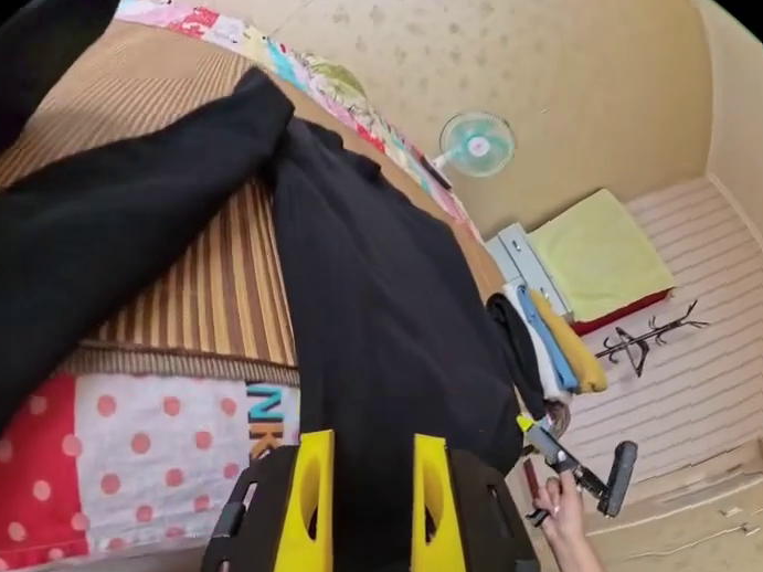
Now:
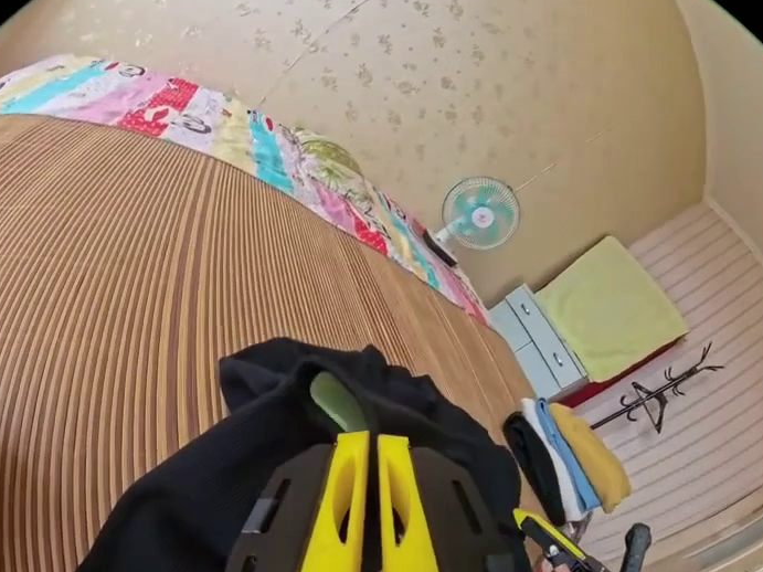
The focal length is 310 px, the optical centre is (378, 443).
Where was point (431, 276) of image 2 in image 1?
[424, 183]
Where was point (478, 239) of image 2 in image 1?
[473, 166]
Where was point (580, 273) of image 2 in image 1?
[573, 219]
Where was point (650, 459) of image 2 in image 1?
[629, 404]
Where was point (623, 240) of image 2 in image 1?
[618, 195]
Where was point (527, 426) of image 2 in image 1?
[508, 304]
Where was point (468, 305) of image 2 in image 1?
[459, 218]
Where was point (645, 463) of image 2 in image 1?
[623, 407]
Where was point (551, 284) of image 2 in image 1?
[544, 226]
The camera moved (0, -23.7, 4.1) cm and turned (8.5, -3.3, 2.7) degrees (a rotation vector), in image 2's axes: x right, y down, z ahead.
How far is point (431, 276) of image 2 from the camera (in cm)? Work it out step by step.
Match in image 1: (424, 183)
Lens distortion: too large to triangulate
Depth ≈ 98.9 cm
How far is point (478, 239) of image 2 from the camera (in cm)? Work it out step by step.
Match in image 1: (473, 166)
Lens distortion: too large to triangulate
Depth ≈ 126.0 cm
